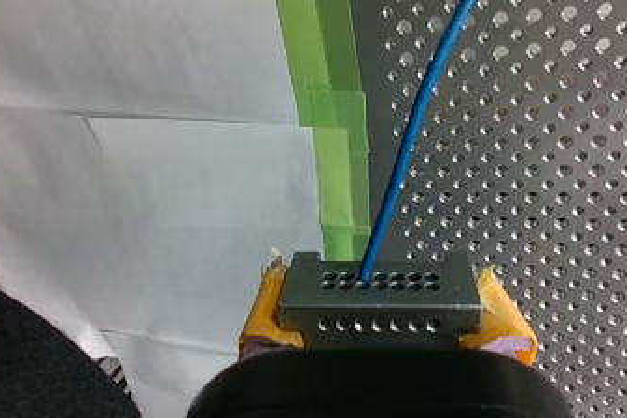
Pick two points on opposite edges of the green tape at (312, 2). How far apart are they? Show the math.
Actual size ≈ 4.9 cm
Edge pixels: (299, 117), (364, 105)
Size in pixels = sqrt((364 - 299)^2 + (117 - 105)^2) = 66 px
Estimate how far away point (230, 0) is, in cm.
38.2
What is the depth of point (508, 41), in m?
0.350
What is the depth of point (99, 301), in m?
0.583
